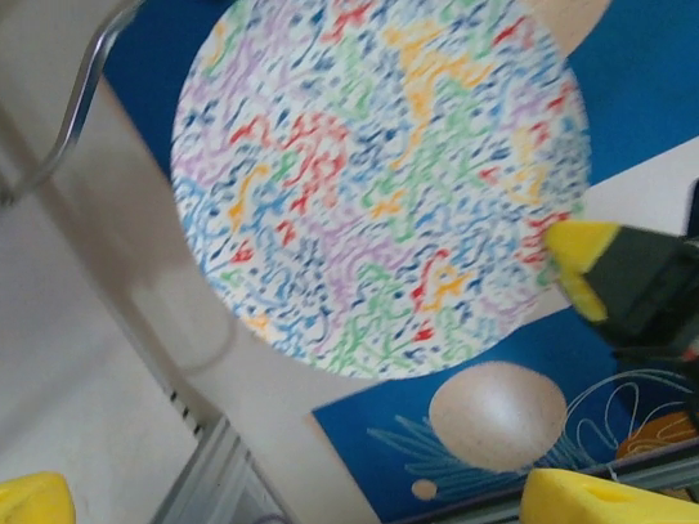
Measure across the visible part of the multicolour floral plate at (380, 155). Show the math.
Real size ~ 24.8 cm
Edge pixels: (174, 189), (585, 189)
Size in the image = 585 - 174 = 411 px
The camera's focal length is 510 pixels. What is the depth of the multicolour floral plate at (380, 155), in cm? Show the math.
Depth = focal length * real size / size in the image = 510 * 24.8 / 411 = 30.8 cm
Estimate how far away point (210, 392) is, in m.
0.752
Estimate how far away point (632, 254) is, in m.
0.280
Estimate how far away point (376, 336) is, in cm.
30.8
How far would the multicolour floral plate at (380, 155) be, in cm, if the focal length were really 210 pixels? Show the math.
Depth = focal length * real size / size in the image = 210 * 24.8 / 411 = 12.7 cm
